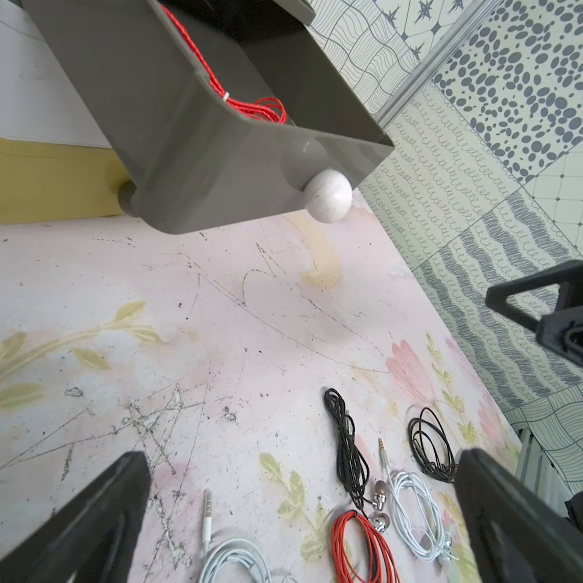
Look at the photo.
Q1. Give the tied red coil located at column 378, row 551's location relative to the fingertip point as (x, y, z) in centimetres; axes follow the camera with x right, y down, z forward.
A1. (6.5, 16.4, 18.4)

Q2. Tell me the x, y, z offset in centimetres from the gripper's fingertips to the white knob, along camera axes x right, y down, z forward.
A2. (1.3, -9.8, 8.6)

